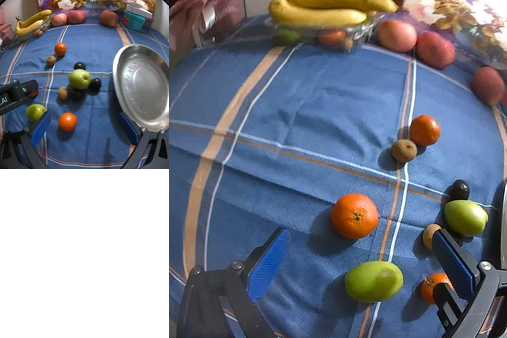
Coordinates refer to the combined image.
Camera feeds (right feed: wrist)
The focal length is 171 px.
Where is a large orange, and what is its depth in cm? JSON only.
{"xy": [355, 215], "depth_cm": 13.1}
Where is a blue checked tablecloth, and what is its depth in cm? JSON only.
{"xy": [301, 103], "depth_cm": 18.0}
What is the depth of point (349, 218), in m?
0.13
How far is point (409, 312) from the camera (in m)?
0.14
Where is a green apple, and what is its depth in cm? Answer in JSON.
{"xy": [373, 280], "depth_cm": 11.8}
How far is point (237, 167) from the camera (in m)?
0.15
